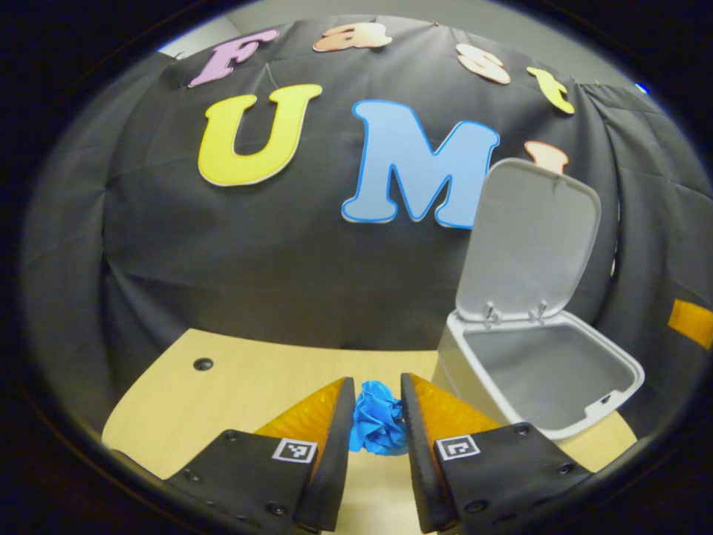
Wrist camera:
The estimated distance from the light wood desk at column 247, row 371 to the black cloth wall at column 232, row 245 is 330mm.
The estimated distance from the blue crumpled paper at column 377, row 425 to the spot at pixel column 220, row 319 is 583mm.
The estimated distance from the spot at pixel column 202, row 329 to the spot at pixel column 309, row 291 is 368mm.
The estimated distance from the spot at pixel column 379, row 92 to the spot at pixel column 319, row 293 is 531mm.
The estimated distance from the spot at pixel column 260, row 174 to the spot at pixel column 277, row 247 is 181mm.
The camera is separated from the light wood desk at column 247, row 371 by 467mm.
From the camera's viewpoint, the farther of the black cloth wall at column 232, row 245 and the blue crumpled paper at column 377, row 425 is the black cloth wall.
